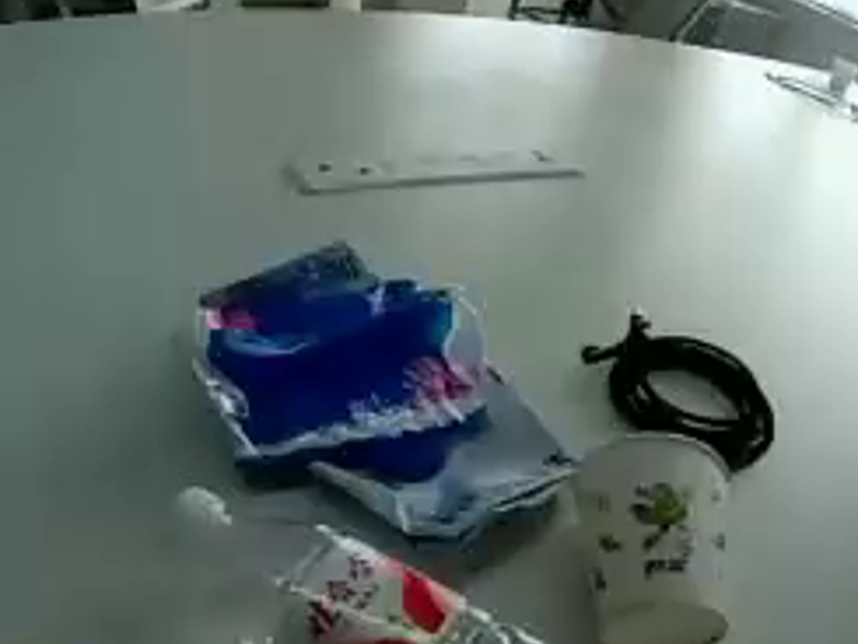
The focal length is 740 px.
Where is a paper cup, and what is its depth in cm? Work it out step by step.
Location: (653, 488)
Edge pixels: (583, 546), (726, 546)
Apparent span = 726 - 583 = 143 px
Real span ≈ 5.9 cm
Distance from the camera = focal length × real span / apparent span = 740 × 5.9 / 143 = 30.5 cm
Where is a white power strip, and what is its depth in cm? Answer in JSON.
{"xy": [513, 162], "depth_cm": 69.6}
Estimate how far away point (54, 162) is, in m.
0.509
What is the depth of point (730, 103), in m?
1.164
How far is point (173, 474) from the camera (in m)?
0.312
